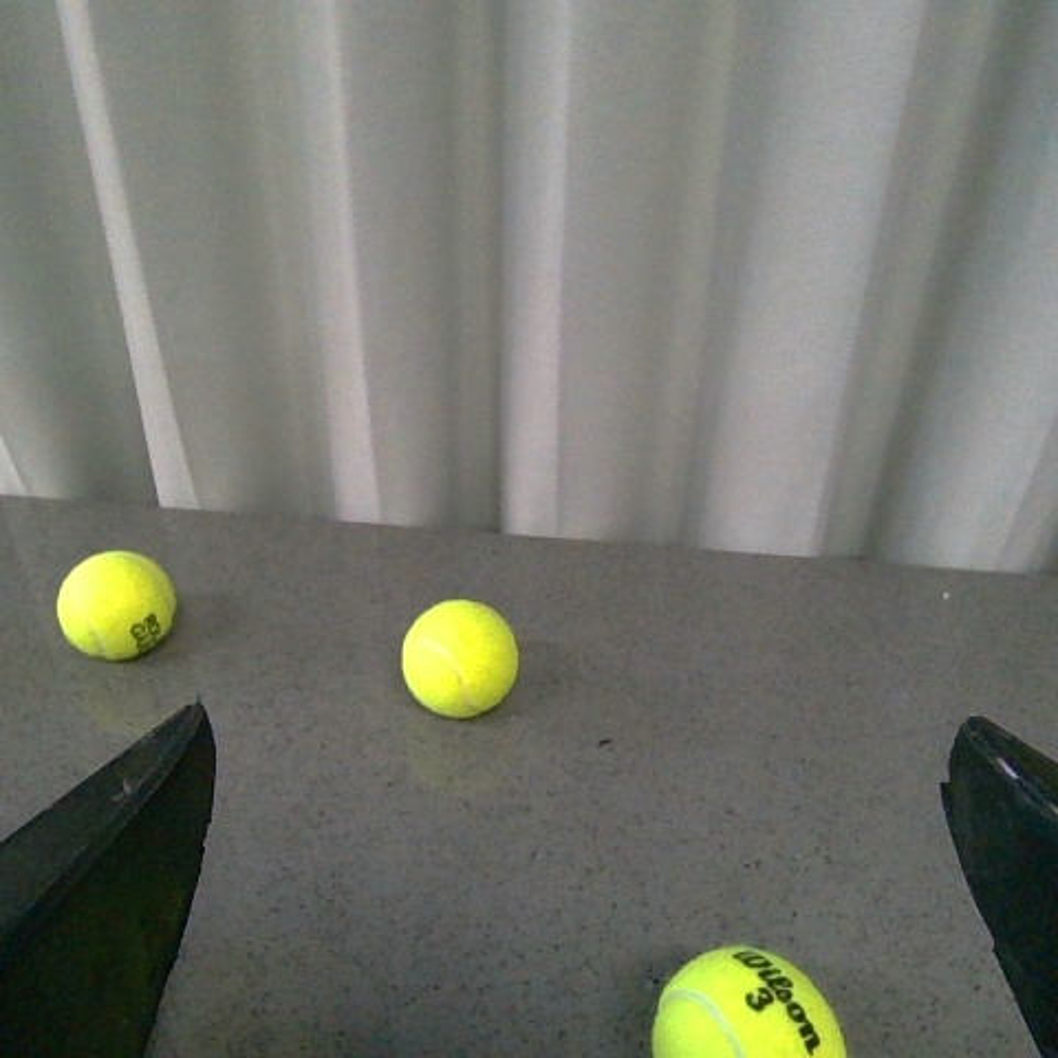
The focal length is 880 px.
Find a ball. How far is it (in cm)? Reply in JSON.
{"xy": [461, 649], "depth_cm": 50.1}
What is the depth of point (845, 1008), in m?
0.37
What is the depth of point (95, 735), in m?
0.51
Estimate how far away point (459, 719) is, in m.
0.53
